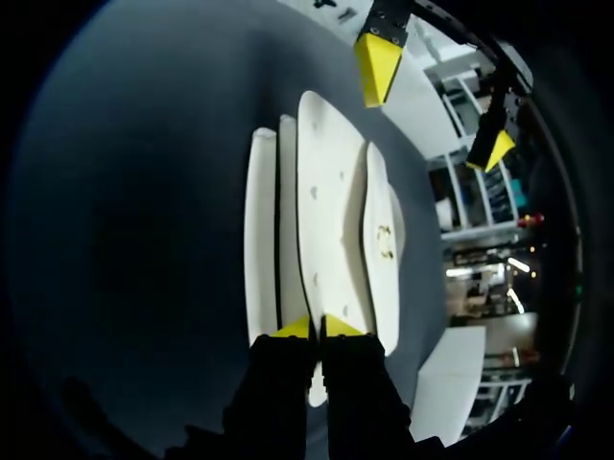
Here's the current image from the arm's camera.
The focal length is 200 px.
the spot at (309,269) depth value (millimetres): 102
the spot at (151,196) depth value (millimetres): 94
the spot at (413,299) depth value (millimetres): 329
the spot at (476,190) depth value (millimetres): 1931
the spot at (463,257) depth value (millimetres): 1979
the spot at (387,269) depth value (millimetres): 156
